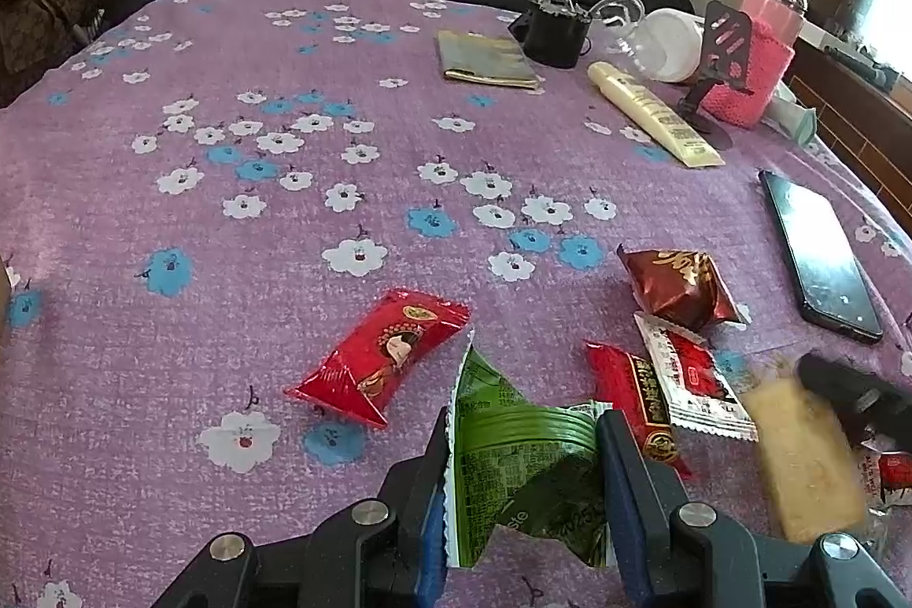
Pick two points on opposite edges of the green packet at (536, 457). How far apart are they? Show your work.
Real span ~ 3.2 cm
Edge pixels: (451, 457), (596, 457)
Span in the image = 596 - 451 = 145 px
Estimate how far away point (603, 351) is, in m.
0.186
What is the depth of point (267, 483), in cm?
12.6
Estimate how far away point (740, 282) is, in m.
0.264
